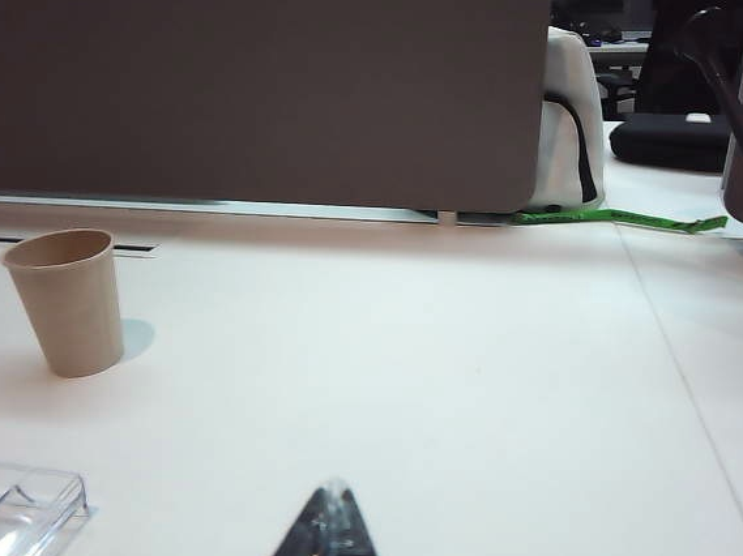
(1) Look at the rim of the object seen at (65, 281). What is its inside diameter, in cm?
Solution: 6.8
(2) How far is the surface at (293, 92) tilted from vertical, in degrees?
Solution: 1
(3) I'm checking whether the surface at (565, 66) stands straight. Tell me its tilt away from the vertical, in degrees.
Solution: 1
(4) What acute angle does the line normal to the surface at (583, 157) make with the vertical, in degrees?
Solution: 76
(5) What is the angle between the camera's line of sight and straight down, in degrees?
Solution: 65
